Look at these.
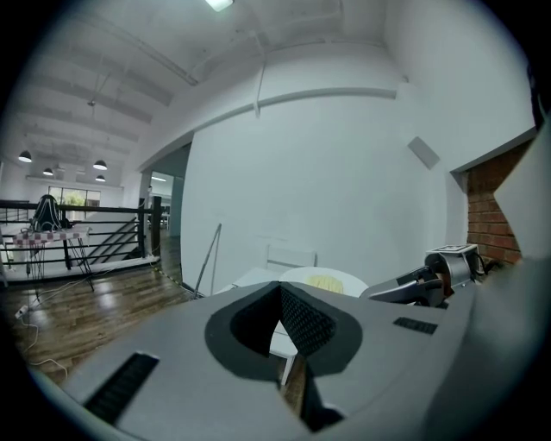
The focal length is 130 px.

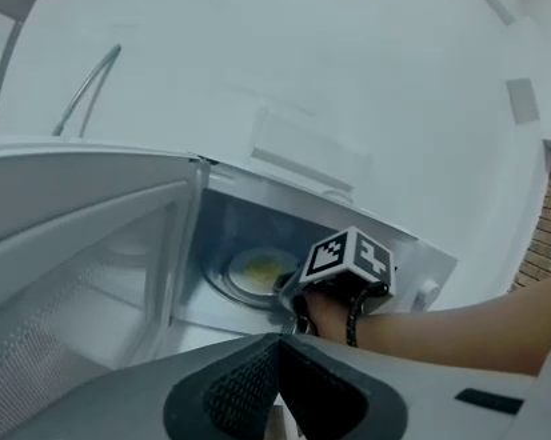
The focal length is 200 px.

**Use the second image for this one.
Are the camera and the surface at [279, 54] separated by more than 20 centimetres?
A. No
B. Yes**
B

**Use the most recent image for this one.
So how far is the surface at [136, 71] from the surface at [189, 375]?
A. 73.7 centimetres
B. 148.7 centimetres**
A

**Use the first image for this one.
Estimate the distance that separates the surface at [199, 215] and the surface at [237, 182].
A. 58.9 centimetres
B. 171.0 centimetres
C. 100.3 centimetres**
A

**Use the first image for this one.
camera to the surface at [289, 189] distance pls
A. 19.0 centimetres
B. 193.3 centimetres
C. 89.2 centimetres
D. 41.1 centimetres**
C

